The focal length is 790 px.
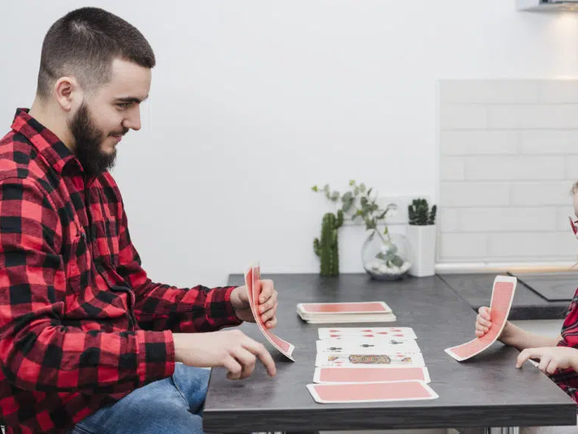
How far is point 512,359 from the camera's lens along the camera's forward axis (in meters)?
1.70

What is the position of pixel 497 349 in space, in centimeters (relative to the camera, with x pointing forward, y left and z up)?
(180, -48, -31)

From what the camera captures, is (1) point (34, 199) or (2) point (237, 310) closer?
(1) point (34, 199)

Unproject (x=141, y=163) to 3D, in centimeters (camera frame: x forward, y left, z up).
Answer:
(287, 53, 20)

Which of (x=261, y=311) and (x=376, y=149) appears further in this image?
(x=376, y=149)

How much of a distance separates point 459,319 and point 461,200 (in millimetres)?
863

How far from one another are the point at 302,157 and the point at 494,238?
782 millimetres

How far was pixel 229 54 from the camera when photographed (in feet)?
9.36

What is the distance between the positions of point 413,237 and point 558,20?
962mm

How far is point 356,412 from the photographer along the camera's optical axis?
54.2 inches

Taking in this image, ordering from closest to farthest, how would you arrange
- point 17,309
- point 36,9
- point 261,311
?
point 17,309, point 261,311, point 36,9

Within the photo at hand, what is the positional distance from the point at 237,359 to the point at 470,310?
3.26 feet

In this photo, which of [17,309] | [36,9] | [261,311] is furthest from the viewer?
[36,9]

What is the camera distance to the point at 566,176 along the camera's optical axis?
290cm

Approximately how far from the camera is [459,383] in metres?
1.51

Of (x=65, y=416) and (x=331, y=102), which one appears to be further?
(x=331, y=102)

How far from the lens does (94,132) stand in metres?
1.68

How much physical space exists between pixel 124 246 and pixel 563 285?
4.86ft

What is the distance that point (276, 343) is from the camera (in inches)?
67.7

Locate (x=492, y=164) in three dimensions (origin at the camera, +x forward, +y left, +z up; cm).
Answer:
(291, -76, 20)

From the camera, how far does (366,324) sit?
2.09 m

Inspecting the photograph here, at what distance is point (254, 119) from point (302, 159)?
0.75 ft

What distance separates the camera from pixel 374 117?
289 cm
